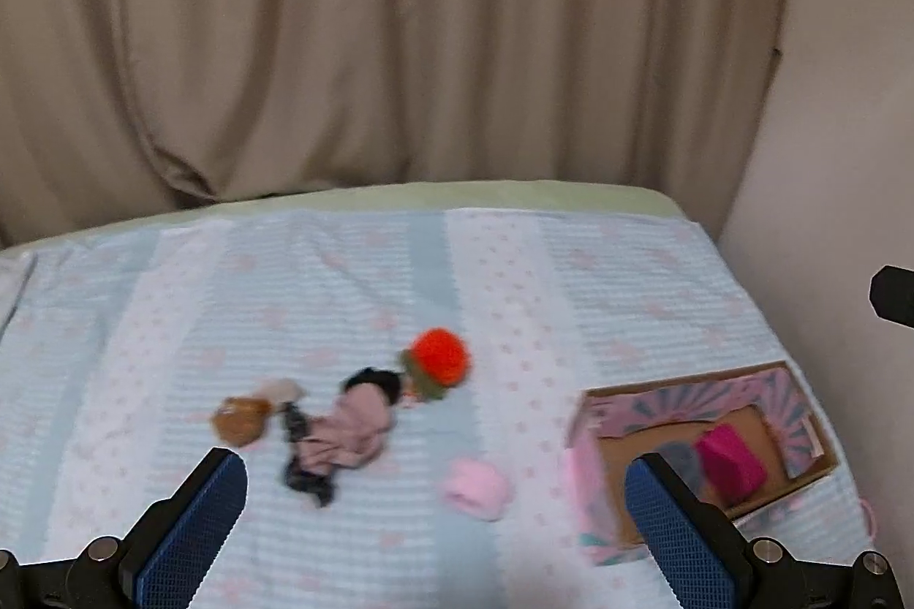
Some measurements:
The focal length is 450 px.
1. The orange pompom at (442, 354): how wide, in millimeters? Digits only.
80
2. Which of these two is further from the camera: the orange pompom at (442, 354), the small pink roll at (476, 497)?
orange pompom
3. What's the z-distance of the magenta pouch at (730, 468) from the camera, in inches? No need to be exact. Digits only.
16
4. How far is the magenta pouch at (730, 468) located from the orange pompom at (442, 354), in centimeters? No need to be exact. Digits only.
37
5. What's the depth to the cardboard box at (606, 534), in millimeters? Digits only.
355
